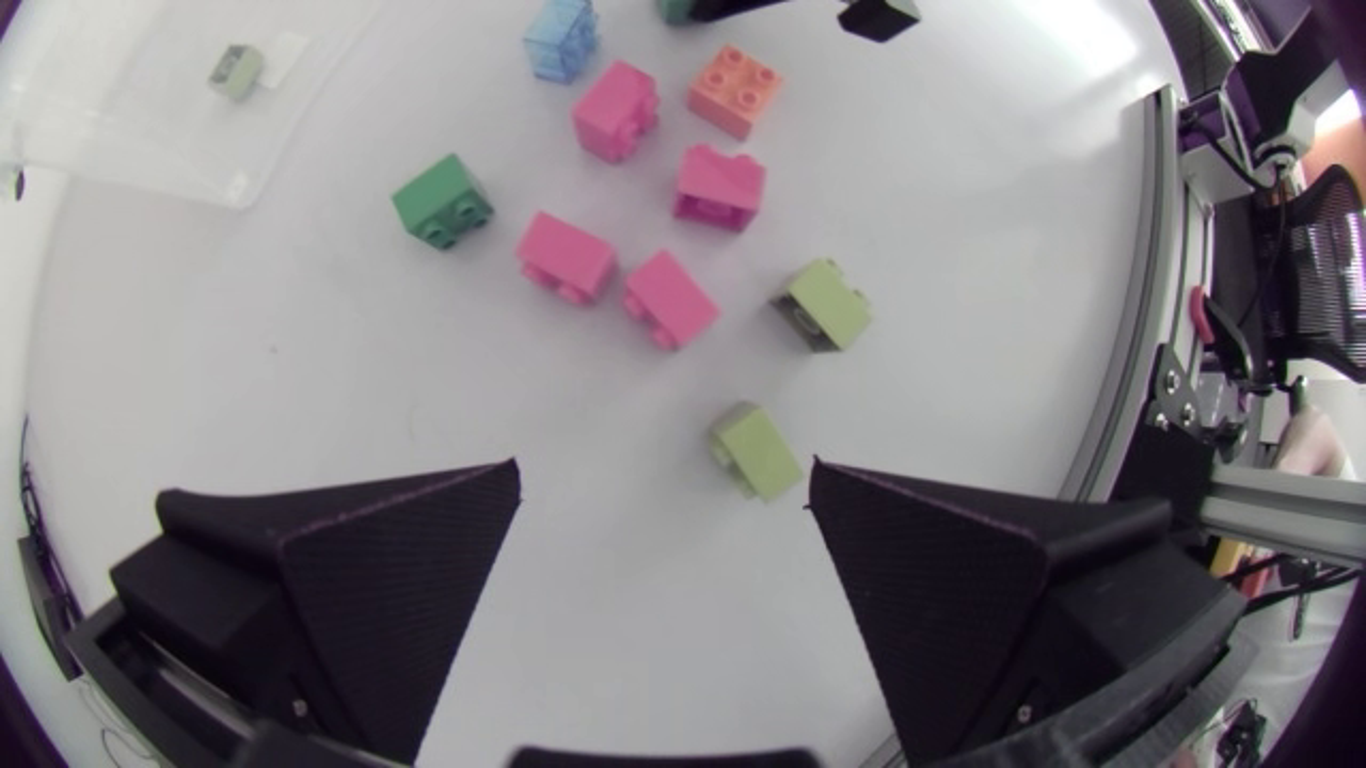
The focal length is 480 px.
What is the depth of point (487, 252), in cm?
19.6
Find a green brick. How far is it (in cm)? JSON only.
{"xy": [442, 205], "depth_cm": 16.5}
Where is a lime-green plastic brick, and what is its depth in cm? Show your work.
Location: (752, 451)
Opposite edges: (730, 471), (780, 434)
Size in the image = √((780 - 730)² + (471 - 434)²) = 62 px
Real size ≈ 2.2 cm
Distance from the camera = focal length × real size / size in the image = 480 × 2.2 / 62 = 17.0 cm
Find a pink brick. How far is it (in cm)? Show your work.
Location: (666, 301)
Opposite edges: (638, 270), (694, 334)
Size in the image = √((694 - 638)² + (334 - 270)²) = 85 px
Real size ≈ 3.0 cm
Distance from the camera = focal length × real size / size in the image = 480 × 3.0 / 85 = 16.9 cm
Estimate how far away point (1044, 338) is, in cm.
20.8
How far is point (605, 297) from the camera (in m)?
0.198
